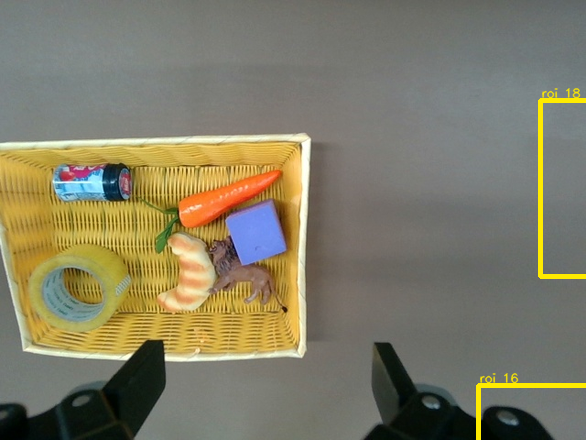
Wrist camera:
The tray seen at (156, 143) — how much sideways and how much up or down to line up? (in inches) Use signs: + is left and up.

5.7, 4.7

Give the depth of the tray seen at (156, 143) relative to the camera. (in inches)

15.9

